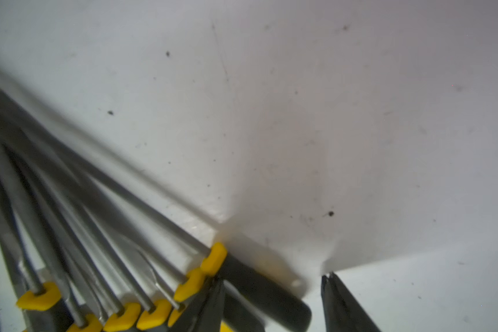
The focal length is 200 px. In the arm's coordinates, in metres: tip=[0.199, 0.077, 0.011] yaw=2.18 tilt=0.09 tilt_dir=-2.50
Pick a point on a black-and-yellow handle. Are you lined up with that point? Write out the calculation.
Black-and-yellow handle: pixel (265, 294)
Spot straight below the gripper: (270, 269)
Gap right in the image ~ -0.003 m
Gap up in the image ~ -0.008 m
Image right, in the arm's axes = (cos(yaw), sin(yaw)) = (cos(2.18), sin(2.18)) = (-0.572, 0.820)
Image up, in the arm's axes = (-sin(yaw), cos(yaw)) = (-0.820, -0.572)
Move = gap right * image right + gap up * image up = -0.003 * (-0.572, 0.820) + (-0.008) * (-0.820, -0.572) = (0.008, 0.002) m
New position = tip + move = (0.199, 0.077) + (0.008, 0.002) = (0.207, 0.079) m
Length of the move = sqrt(0.008**2 + 0.002**2) = 0.008 m
Lined up (within 0.02 m)? 0.008 < 0.02, so yes
